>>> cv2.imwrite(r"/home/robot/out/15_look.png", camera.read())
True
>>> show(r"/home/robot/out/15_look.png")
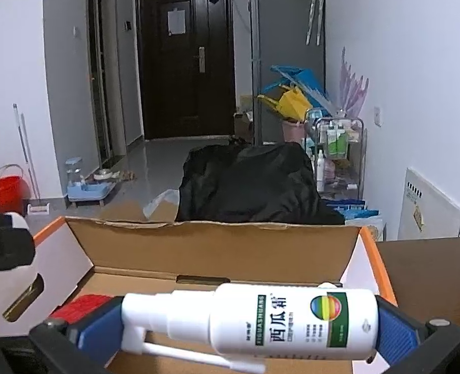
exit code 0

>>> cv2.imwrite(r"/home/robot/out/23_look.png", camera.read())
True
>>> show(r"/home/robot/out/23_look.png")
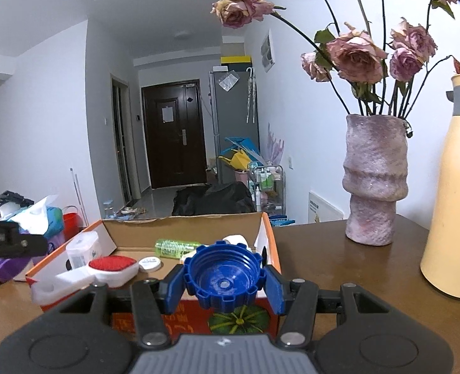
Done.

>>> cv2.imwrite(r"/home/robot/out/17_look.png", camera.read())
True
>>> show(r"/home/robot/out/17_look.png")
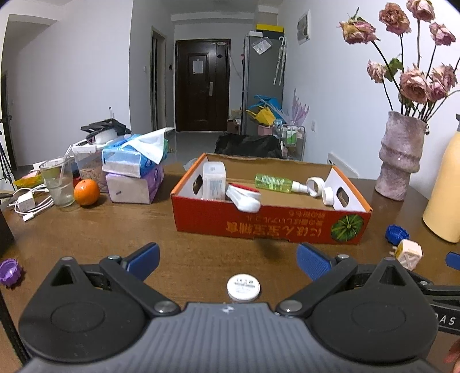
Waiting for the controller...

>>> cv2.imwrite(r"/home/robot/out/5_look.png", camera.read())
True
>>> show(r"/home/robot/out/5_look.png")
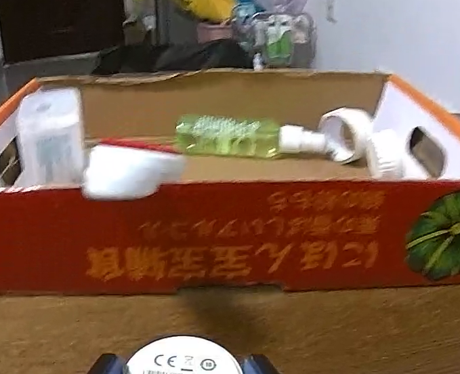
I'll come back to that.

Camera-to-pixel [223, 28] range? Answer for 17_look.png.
11.5 feet
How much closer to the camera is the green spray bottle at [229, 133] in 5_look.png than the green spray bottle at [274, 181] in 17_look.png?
0.2 feet
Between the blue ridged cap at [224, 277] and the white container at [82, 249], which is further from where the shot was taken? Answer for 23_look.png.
The white container
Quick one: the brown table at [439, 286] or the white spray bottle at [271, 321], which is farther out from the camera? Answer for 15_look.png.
The brown table
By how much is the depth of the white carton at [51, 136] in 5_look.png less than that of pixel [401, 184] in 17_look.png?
0.5 feet
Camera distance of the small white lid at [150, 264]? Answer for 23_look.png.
1.2 feet
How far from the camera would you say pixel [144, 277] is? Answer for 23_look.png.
1.1 feet
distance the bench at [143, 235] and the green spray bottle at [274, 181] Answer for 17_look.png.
1.0 feet
